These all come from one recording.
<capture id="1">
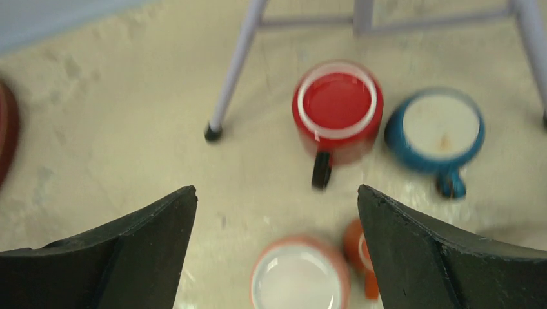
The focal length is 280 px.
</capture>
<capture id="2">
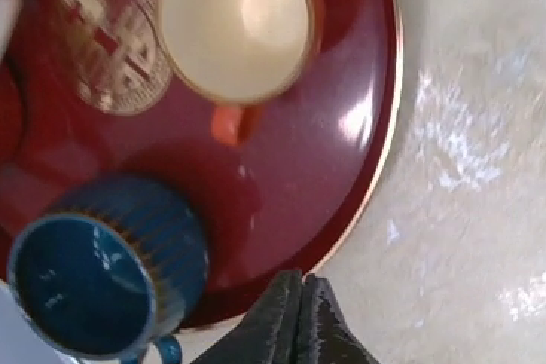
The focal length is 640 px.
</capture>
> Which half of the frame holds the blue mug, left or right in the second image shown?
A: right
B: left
B
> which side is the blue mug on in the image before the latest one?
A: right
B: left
A
